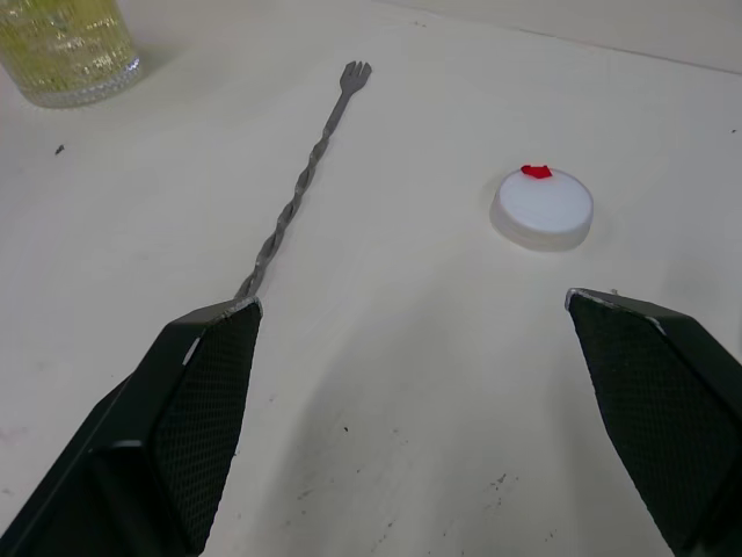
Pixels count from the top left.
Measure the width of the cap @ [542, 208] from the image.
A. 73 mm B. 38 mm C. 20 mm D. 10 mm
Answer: B. 38 mm
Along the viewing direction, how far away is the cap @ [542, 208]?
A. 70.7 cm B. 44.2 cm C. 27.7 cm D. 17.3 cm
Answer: D. 17.3 cm
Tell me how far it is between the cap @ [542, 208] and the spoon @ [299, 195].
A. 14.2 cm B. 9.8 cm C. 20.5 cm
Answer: B. 9.8 cm
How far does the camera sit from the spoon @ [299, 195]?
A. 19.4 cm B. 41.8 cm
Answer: A. 19.4 cm
